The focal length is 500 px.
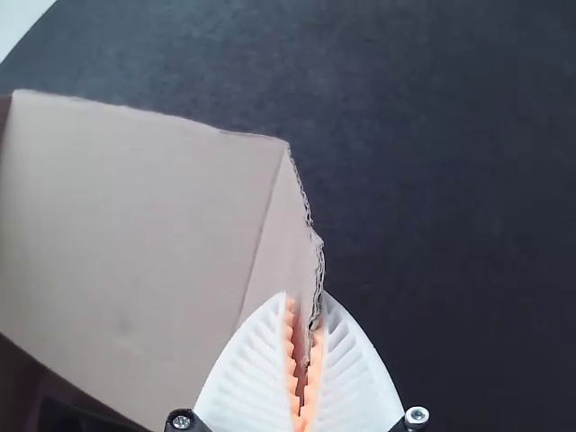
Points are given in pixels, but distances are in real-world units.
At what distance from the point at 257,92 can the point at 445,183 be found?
160 millimetres

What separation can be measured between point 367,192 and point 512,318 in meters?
0.124

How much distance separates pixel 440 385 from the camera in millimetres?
252

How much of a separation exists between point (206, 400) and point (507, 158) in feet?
0.901

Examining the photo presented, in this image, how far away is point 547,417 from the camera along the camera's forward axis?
228 millimetres

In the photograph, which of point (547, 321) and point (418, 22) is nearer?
point (547, 321)

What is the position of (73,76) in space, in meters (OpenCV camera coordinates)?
(-0.222, -0.151, 0.429)

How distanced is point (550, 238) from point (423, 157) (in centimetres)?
10.3

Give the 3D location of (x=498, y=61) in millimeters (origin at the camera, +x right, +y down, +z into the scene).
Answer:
(166, -135, 352)

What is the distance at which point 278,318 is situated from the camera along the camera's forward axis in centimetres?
14.2

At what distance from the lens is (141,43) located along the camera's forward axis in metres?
0.431

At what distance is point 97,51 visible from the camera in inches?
17.31

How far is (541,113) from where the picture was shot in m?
0.322

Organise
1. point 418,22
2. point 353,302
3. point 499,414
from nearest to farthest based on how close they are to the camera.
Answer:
point 499,414 < point 353,302 < point 418,22

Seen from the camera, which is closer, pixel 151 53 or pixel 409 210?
pixel 409 210

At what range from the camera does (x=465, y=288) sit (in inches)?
10.82

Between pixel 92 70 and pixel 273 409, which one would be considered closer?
pixel 273 409

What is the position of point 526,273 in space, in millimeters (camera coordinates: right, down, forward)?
(141, 28, 271)

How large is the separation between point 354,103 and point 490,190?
118 millimetres

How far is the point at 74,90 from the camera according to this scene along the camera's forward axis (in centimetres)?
41.7

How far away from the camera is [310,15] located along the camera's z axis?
0.409m

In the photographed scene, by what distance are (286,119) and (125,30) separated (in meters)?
0.232

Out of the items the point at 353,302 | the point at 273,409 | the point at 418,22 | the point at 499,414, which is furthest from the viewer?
the point at 418,22
